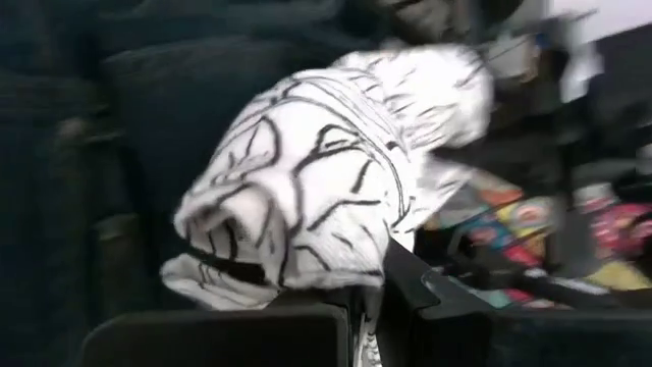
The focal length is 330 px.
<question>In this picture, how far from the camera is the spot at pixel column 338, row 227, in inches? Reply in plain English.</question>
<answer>The camera is separated from the spot at pixel column 338, row 227 by 3.1in.</answer>
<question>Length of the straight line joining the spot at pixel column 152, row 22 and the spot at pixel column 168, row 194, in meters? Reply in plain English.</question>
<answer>The straight-line distance between the spot at pixel column 152, row 22 and the spot at pixel column 168, row 194 is 0.077m.</answer>
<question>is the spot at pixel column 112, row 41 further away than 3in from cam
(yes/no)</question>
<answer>Yes.</answer>
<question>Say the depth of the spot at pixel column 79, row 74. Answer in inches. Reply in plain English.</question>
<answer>Seen from the camera, the spot at pixel column 79, row 74 lies at a depth of 5.0in.</answer>
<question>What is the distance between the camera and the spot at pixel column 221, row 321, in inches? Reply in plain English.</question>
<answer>The z-distance from the camera to the spot at pixel column 221, row 321 is 1.4in.</answer>
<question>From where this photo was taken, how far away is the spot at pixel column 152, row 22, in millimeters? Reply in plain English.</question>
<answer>The depth of the spot at pixel column 152, row 22 is 144mm.</answer>
